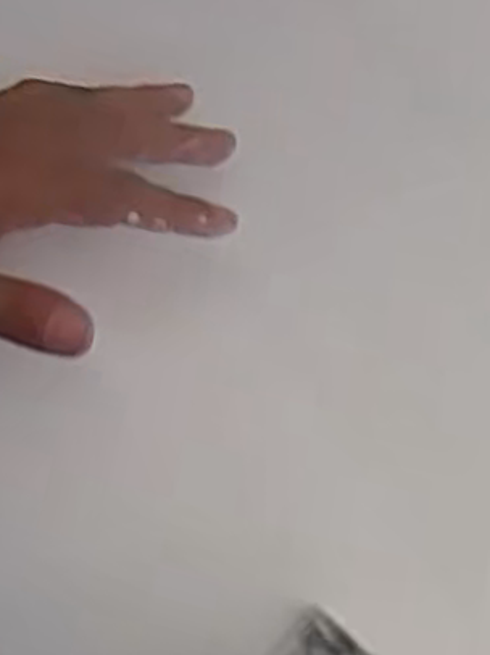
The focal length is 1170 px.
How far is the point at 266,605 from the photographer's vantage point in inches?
18.17

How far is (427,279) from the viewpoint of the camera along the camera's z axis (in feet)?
1.752

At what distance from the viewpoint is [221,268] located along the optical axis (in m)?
0.528

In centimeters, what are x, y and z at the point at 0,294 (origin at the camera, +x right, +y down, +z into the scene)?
(-8.8, -1.2, 41.7)

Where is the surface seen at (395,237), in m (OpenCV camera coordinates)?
(0.069, -0.041, 0.538)

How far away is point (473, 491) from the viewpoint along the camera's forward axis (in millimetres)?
512

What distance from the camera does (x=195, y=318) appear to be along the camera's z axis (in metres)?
0.517

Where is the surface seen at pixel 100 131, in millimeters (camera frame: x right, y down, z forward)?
(-57, -77, 452)

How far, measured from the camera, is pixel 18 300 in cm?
41.8

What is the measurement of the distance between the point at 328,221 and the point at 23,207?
0.548 ft

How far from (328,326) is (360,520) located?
0.084m

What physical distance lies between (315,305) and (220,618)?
0.474ft

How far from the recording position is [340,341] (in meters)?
0.523

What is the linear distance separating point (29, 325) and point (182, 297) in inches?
4.50

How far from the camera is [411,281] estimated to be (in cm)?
53.4

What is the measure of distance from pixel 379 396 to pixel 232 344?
2.66 inches

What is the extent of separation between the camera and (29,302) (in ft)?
1.373

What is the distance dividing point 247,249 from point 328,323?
5.0 cm
